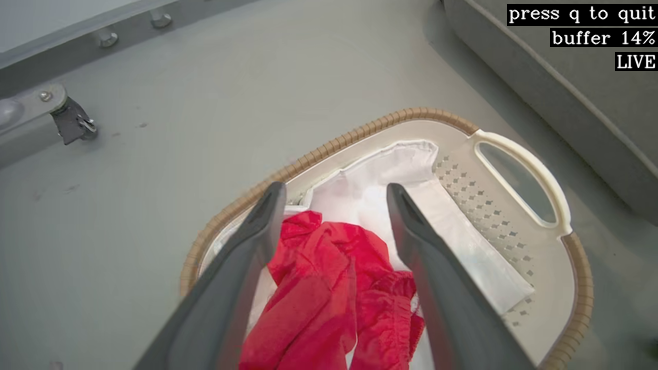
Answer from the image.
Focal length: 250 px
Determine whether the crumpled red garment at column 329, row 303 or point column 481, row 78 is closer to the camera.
the crumpled red garment at column 329, row 303
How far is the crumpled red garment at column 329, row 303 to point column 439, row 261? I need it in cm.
14.1 centimetres
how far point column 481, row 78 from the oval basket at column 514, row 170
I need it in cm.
18.4 centimetres
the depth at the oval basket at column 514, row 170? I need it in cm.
38.9 centimetres
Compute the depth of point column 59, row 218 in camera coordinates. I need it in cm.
32.4 centimetres
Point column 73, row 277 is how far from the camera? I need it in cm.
29.9 centimetres
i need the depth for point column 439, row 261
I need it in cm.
7.1 centimetres
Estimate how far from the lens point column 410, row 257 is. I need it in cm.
8.3 centimetres
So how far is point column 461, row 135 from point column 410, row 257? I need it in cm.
20.0 centimetres
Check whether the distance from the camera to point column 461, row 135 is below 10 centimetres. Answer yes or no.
no
